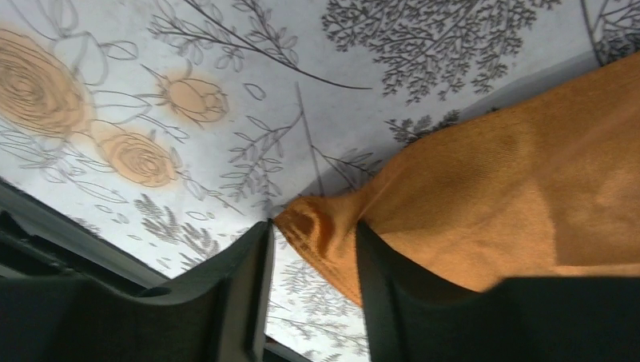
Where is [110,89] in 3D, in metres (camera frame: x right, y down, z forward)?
(-0.067, -0.029, 0.109)

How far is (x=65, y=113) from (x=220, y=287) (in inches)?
3.58

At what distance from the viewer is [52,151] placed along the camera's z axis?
129 millimetres

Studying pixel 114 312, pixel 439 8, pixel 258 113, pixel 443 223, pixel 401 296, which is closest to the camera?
pixel 114 312

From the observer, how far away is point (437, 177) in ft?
0.404

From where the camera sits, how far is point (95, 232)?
16.4cm

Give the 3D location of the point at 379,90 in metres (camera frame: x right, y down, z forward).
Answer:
(0.018, -0.027, 0.104)

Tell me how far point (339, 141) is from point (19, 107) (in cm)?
11.0

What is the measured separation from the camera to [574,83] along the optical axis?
9.7cm

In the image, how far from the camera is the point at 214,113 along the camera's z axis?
11.3 centimetres

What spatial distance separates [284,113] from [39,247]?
0.163m

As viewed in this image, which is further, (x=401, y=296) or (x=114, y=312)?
(x=401, y=296)

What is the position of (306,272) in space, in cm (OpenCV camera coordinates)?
(-0.7, 4.7, 17.7)

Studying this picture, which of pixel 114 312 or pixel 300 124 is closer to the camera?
pixel 114 312

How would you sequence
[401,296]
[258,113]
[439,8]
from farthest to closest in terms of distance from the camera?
[258,113], [439,8], [401,296]

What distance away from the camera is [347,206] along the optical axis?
0.137 m

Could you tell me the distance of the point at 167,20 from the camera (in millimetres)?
93

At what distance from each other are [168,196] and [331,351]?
175 mm

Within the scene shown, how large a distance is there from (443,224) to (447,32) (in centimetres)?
7.6

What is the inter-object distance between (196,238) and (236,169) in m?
0.053

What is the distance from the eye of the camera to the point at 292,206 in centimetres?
14.2

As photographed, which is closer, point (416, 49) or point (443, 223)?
point (416, 49)

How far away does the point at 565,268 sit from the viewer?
0.160 metres
